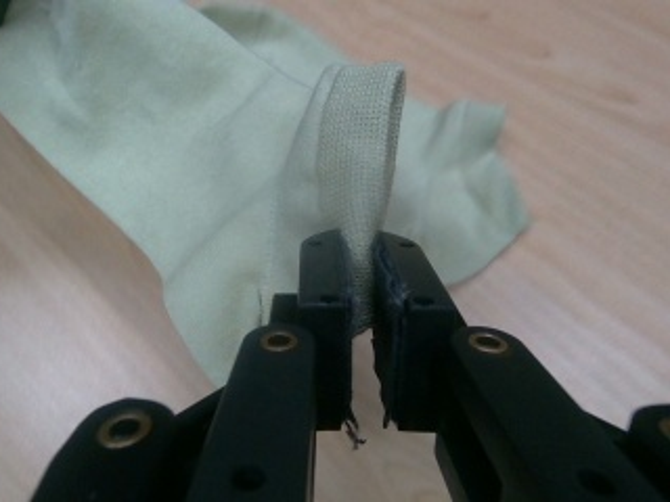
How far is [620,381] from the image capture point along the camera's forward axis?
0.192 metres

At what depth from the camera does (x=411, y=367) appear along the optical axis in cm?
7.7

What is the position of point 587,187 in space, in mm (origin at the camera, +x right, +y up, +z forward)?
(122, 31, 227)

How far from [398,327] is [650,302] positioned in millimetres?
181

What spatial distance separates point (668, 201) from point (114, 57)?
0.256 m

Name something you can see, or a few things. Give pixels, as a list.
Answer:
- ribbed cuff band (356, 157)

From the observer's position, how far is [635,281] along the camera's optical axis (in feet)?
0.686

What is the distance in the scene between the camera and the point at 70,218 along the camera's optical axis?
208 mm

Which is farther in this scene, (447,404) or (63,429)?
(63,429)

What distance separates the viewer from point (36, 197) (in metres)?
0.212

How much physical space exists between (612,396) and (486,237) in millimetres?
82

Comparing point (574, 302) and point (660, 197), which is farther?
point (660, 197)

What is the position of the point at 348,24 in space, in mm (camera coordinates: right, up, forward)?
(8, 131, 262)

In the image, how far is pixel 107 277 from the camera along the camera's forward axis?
19.6 cm

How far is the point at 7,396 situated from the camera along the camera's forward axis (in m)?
0.178

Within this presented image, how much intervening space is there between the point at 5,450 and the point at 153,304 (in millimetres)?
78

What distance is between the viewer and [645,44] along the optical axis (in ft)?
0.868

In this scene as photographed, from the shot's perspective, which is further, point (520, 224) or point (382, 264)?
point (520, 224)
